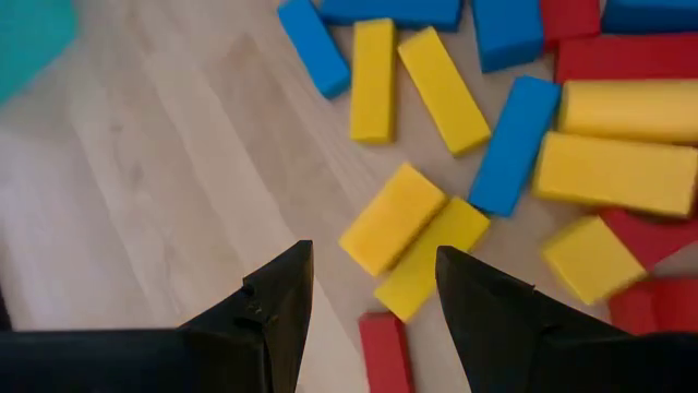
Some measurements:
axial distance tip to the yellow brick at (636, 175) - 5.6 centimetres.
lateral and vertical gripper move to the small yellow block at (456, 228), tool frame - Right: 4.7 centimetres and down: 2.5 centimetres.
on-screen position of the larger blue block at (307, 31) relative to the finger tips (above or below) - Above.
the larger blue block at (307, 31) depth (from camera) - 24.0 centimetres.
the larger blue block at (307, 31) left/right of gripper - Left.
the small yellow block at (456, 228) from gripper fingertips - 9.7 centimetres.
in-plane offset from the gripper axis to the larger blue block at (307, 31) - Left: 4.1 centimetres and up: 8.2 centimetres.
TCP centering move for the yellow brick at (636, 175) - Right: 11.8 centimetres and up: 1.2 centimetres.
